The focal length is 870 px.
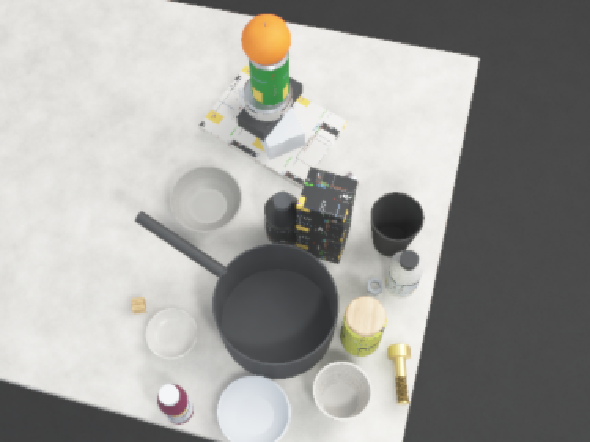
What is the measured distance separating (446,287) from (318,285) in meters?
0.98

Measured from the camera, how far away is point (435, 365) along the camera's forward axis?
232.8 cm

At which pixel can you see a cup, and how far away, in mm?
(342,390), 1439 mm

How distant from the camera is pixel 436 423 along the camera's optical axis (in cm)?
227.2

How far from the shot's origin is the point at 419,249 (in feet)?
5.04

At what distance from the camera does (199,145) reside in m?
1.61

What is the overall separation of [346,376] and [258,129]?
17.47 inches

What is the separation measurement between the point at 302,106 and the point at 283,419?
57.6cm

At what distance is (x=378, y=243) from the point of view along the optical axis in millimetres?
1480

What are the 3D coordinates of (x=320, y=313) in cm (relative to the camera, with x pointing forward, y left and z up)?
(148.8, -4.1, -15.7)

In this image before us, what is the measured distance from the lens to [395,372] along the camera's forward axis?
1431mm

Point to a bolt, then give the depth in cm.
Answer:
[400,370], 142.7 cm

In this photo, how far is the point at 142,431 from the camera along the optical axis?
2.26 meters

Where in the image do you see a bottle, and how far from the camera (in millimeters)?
(175, 403), 1314 millimeters

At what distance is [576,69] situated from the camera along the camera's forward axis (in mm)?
2662

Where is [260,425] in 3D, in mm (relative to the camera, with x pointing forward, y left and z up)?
(1417, 57, -331)

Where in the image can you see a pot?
(268, 304)
